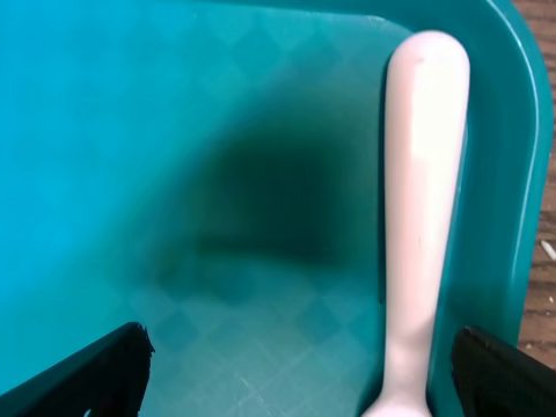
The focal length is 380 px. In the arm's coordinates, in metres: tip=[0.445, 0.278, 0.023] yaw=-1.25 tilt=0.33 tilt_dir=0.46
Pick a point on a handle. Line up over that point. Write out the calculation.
Handle: at (425, 198)
Going straight down, the gripper lands at: (303, 309)
Gap right in the image ≈ 0.034 m
Gap up in the image ≈ 0.036 m
Image right, in the arm's axes = (cos(yaw), sin(yaw)) = (cos(-1.25), sin(-1.25)) = (0.315, -0.949)
Image up, in the arm's axes = (-sin(yaw), cos(yaw)) = (0.949, 0.315)
Move = gap right * image right + gap up * image up = 0.034 * (0.315, -0.949) + 0.036 * (0.949, 0.315) = (0.045, -0.021) m
New position = tip + move = (0.445, 0.278) + (0.045, -0.021) = (0.490, 0.257) m
Distance to move = sqrt(0.045^2 + (-0.021)^2) = 0.050 m
Lined up already (within 0.02 m)? 0.050 >= 0.02, so no
